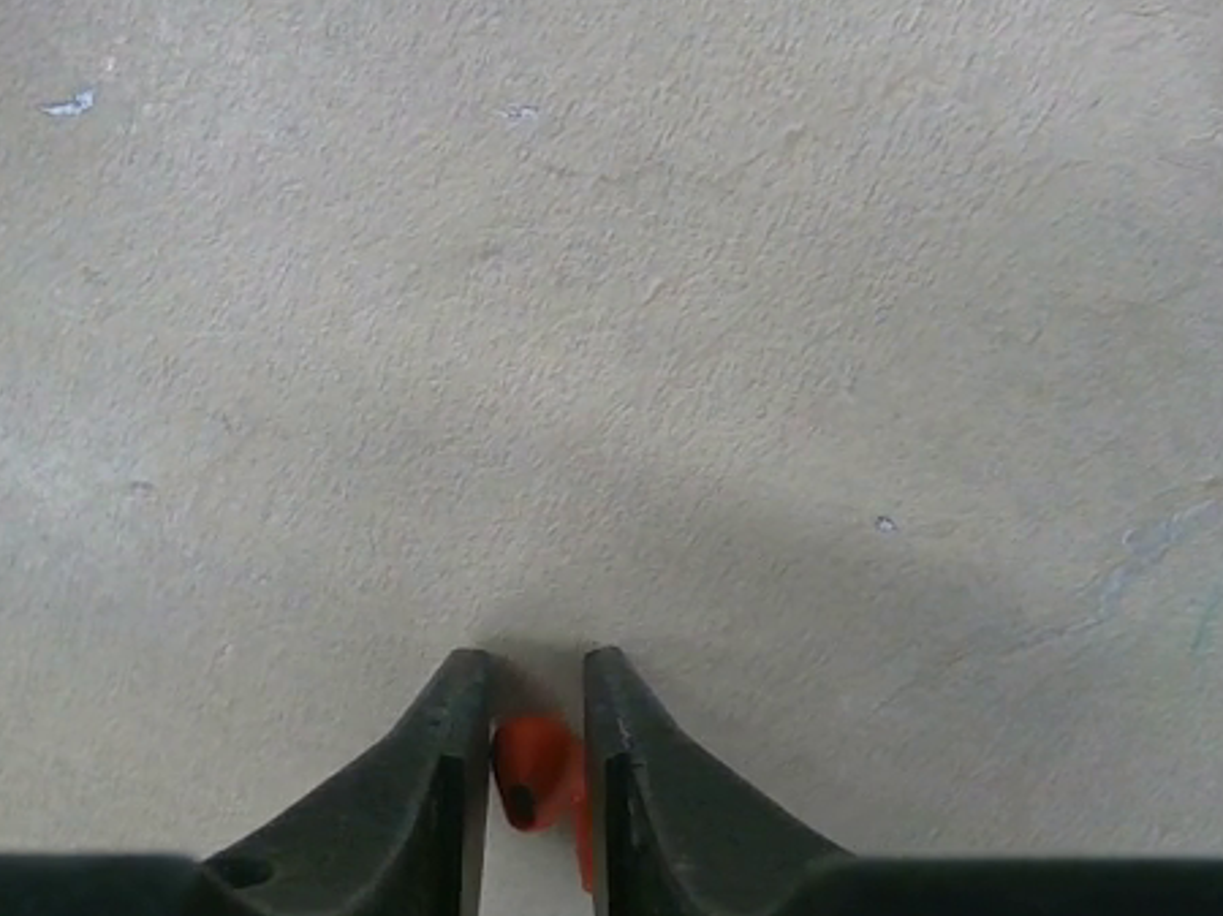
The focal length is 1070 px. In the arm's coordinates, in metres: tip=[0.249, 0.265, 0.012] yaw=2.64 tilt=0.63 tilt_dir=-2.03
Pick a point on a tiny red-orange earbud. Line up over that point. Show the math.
Tiny red-orange earbud: at (536, 776)
Going straight down, the gripper lands at: (537, 664)
Error right in the picture ≈ 0.000 m
Error up in the picture ≈ -0.015 m
Picture right, in the arm's axes = (cos(yaw), sin(yaw)) = (cos(2.64), sin(2.64)) = (-0.877, 0.481)
Picture up, in the arm's axes = (-sin(yaw), cos(yaw)) = (-0.481, -0.877)
Move = error right × picture right + error up × picture up = 0.000 × (-0.877, 0.481) + (-0.015) × (-0.481, -0.877) = (0.007, 0.013) m
Goal = tip + move = (0.249, 0.265) + (0.007, 0.013) = (0.256, 0.278) m
Distance to move = √(0.007² + 0.013²) = 0.015 m
Lined up before moving (within 0.02 m)? 0.015 < 0.02, so yes
